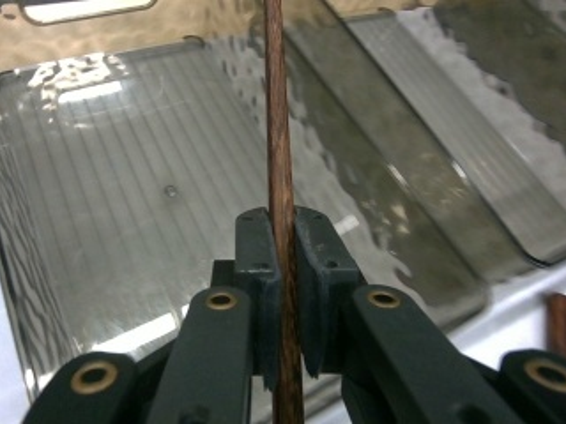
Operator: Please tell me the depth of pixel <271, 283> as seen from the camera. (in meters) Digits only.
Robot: 0.077
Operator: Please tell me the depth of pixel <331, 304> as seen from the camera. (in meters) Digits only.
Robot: 0.077
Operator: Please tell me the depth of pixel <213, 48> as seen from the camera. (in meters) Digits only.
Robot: 0.282
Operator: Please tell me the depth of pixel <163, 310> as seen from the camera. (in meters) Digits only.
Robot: 0.188
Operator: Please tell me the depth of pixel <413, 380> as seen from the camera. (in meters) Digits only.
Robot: 0.052
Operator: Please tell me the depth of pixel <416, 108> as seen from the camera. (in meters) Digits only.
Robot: 0.312
